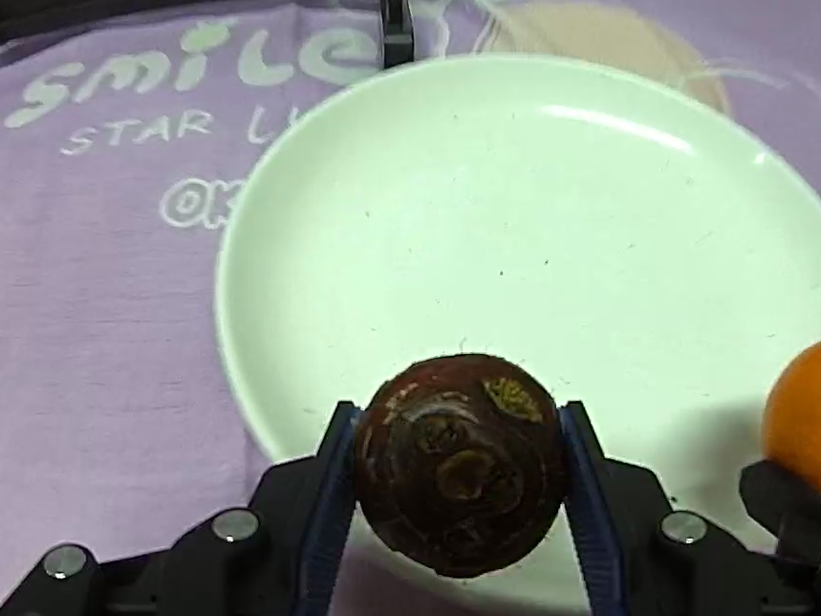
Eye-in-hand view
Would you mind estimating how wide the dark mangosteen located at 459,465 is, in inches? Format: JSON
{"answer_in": 1.5}
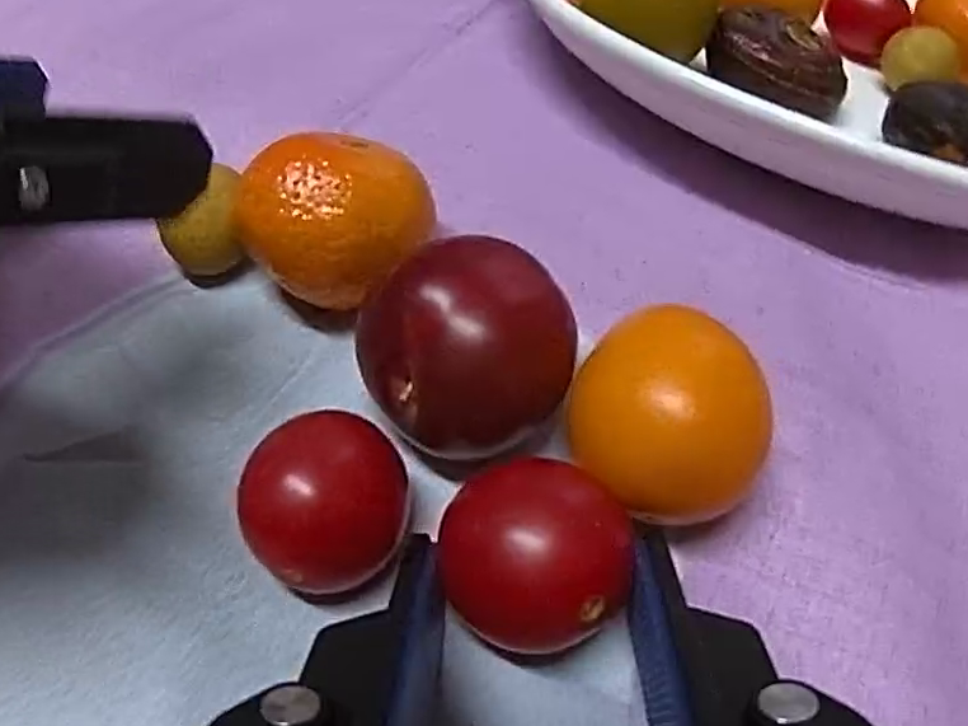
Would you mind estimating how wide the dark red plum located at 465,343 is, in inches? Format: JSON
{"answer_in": 1.4}
